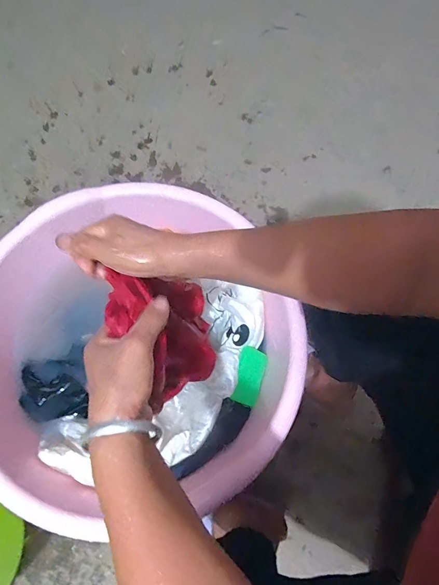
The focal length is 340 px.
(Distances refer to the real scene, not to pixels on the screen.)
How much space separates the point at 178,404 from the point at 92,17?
3.833 ft

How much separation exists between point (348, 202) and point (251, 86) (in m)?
0.44

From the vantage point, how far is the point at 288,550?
62.5 cm

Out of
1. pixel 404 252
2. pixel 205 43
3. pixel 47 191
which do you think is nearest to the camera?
pixel 404 252

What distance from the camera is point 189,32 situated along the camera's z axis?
1.08m

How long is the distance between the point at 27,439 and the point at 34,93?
0.90 metres

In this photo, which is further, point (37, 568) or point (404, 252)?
point (37, 568)

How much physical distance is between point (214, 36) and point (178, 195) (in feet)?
2.45

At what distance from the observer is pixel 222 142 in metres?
0.95

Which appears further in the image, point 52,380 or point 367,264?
point 52,380

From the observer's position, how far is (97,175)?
35.36 inches

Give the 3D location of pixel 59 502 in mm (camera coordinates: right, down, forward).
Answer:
(-234, 306, 489)

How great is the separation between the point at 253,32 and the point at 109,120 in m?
0.58

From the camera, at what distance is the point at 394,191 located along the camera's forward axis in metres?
0.89

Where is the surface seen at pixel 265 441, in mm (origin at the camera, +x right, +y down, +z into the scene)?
(69, 223, 501)

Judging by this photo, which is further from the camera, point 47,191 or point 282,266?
point 47,191

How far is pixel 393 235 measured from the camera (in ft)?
0.95

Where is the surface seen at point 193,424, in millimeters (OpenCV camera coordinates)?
(-46, 231, 586)

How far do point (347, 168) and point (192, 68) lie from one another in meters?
0.57

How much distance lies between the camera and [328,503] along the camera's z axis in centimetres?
64.6

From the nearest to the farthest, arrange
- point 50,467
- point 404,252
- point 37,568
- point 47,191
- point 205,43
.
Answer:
point 404,252 → point 50,467 → point 37,568 → point 47,191 → point 205,43

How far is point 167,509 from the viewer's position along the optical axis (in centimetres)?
23.5

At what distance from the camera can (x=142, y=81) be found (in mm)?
999
